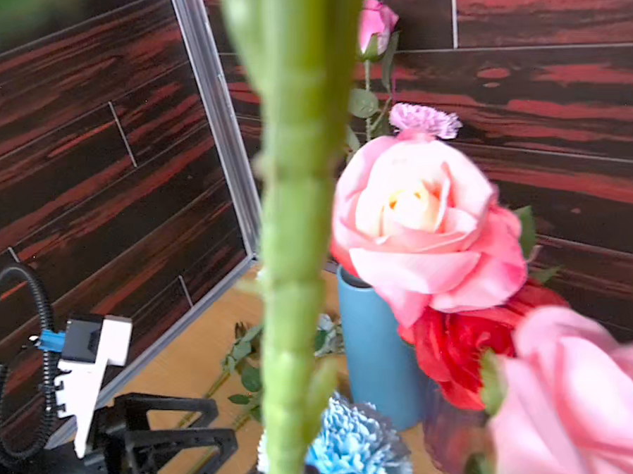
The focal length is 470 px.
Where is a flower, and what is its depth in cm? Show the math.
Location: (425, 233)
Opposite edges: (371, 284), (483, 176)
Size in the image = √((483 − 371)² + (284 − 176)²) = 156 px
Physical size ≈ 6.6 cm
Depth = focal length × physical size ÷ size in the image = 470 × 6.6 ÷ 156 = 19.9 cm
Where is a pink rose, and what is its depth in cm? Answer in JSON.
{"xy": [378, 22], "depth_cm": 51.3}
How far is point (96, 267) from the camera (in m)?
0.796
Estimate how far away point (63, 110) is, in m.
0.708
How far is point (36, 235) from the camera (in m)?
0.713
